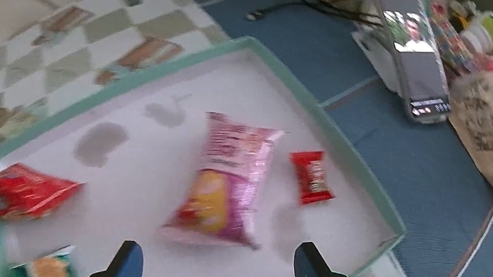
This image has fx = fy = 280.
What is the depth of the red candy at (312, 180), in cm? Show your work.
True size ≈ 4.0 cm
Opposite edges: (306, 151), (317, 201)
Size in pixels = √((317 − 306)² + (201 − 151)²) = 51 px
Depth = focal length × true size / size in pixels = 280 × 4.0 / 51 = 22.0 cm
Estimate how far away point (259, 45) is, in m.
0.255
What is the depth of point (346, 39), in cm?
31.2
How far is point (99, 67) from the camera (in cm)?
29.4
